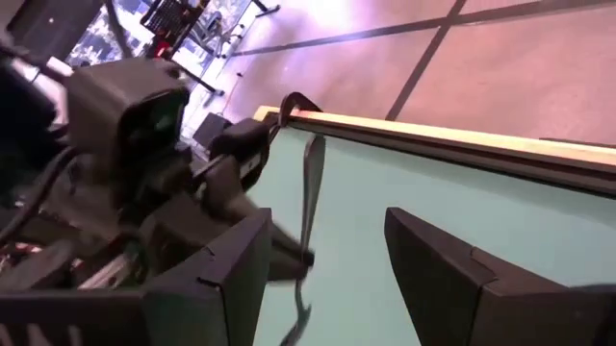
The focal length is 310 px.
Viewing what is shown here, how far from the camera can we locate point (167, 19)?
3.40 metres

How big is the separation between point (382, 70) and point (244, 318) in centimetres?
194.3

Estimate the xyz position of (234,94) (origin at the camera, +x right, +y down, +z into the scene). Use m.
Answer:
(-0.836, -0.914, 3.657)

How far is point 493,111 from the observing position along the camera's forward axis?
1212 mm

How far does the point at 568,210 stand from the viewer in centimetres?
24.4

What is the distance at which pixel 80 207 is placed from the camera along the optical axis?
17.3 cm

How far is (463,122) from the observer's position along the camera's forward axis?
128.4 cm

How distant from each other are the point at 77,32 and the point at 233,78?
5.491ft

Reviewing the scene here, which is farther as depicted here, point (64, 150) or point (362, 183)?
point (362, 183)

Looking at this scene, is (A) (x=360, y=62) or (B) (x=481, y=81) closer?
(B) (x=481, y=81)

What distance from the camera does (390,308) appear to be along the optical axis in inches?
12.12

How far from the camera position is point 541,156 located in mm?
263

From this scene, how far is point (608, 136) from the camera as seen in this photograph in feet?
2.98

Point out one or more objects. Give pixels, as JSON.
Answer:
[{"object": "spoon", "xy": [310, 192]}]

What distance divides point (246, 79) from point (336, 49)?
59.64 inches

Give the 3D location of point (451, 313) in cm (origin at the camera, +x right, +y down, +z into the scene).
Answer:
(3.3, 3.1, 6.9)

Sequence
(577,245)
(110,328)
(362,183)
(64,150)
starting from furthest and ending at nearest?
(362,183), (577,245), (64,150), (110,328)

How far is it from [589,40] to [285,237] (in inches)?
57.01
